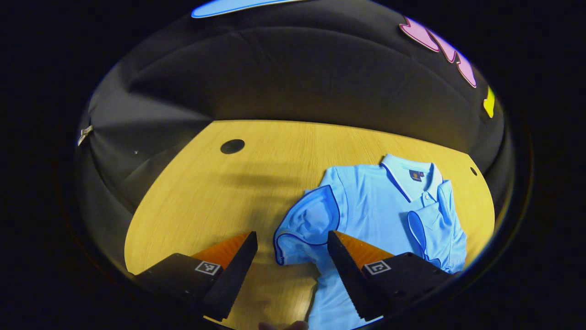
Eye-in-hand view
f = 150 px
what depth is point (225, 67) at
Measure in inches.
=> ~8.1 in
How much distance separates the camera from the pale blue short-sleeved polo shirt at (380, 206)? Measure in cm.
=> ~18.3 cm
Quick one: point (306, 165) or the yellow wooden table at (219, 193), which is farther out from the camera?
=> point (306, 165)
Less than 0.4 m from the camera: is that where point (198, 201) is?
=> yes
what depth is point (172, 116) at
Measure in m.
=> ~0.286 m
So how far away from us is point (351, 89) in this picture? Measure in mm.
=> ~243 mm
